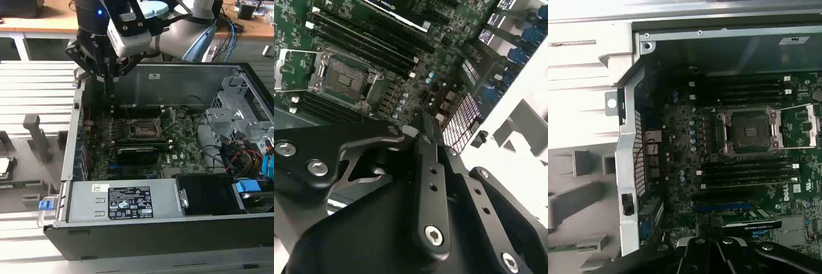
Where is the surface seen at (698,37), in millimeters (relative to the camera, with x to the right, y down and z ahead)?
(13, -94, 214)

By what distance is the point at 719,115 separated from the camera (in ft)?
1.183

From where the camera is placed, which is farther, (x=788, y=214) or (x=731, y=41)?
(x=788, y=214)

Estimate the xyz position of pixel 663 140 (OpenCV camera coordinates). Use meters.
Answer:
(-0.033, 0.005, 0.359)

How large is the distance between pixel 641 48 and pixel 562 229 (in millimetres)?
322

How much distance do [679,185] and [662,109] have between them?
0.124 metres

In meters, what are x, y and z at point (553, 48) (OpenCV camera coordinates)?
(-0.223, -0.150, 0.392)

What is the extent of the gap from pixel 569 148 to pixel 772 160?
1.084 feet

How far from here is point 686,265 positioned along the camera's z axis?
0.088 meters

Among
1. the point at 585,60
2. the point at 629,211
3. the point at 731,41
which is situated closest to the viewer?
the point at 629,211

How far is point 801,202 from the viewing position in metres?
0.351

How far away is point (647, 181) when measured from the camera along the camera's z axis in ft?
1.081

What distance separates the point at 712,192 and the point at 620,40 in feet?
0.814

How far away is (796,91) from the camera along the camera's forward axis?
36.0 cm

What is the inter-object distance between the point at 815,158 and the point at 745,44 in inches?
8.72

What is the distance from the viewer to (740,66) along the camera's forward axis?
13.07 inches

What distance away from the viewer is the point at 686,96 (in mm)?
361

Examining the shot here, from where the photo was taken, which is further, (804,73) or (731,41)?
(804,73)

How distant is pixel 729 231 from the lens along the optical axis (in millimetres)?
281

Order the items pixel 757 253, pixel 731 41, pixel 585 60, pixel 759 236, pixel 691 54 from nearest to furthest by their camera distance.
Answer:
pixel 757 253
pixel 731 41
pixel 691 54
pixel 759 236
pixel 585 60

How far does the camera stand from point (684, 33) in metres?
0.215

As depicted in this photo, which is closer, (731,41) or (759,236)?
(731,41)

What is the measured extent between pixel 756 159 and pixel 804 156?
8.0cm
